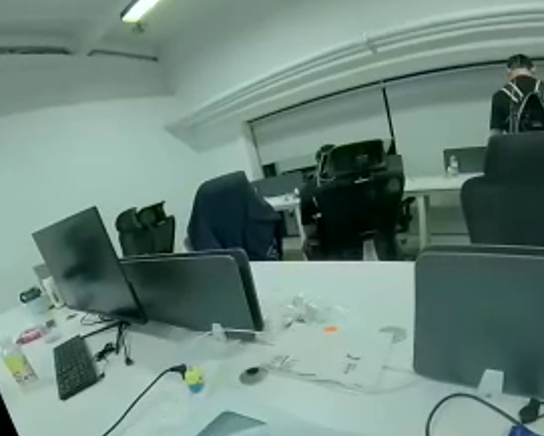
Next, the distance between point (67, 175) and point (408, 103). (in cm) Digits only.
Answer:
380
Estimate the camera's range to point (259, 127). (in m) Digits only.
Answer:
4.40
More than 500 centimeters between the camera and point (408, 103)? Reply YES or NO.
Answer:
NO
